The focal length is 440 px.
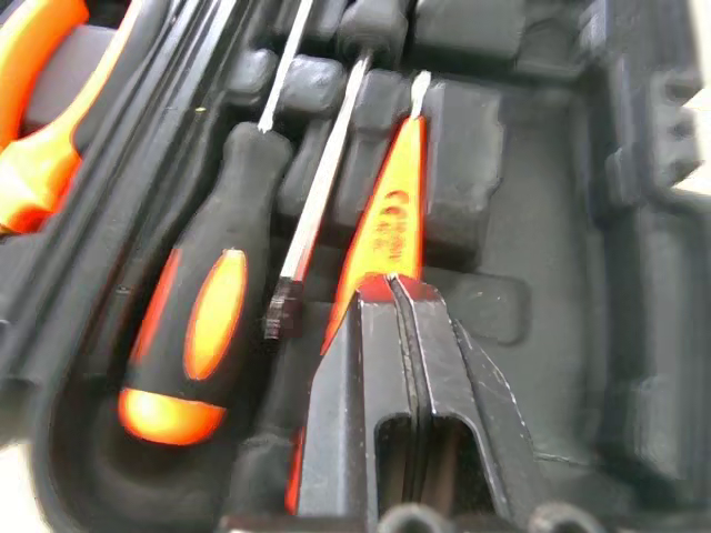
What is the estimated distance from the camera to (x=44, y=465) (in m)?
0.085

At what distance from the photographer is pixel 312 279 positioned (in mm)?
117

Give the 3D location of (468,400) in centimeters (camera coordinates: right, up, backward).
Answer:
(1.6, -1.9, -6.3)

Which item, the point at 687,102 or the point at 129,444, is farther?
the point at 687,102

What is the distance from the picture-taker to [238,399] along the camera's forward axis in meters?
0.102

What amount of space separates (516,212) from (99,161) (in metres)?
0.114

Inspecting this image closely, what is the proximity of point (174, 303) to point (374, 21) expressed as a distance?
0.336 feet

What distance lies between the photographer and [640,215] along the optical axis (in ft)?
0.362

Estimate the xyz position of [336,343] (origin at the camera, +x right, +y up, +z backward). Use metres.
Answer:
(-0.004, -0.016, -0.093)

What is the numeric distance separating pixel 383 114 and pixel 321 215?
0.035 meters

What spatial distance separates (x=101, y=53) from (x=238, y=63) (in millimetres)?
44

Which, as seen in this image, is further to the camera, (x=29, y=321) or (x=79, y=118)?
(x=79, y=118)

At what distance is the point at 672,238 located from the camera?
4.19 inches

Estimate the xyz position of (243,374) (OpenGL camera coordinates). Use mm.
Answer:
(-26, -25, -103)

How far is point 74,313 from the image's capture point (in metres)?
0.096

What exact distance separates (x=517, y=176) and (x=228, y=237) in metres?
0.087

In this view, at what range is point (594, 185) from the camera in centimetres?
12.6

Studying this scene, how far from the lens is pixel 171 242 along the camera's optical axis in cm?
11.0

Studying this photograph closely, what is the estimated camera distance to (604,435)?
0.101m

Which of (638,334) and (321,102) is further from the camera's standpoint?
(321,102)

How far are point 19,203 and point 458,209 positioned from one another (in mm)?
111
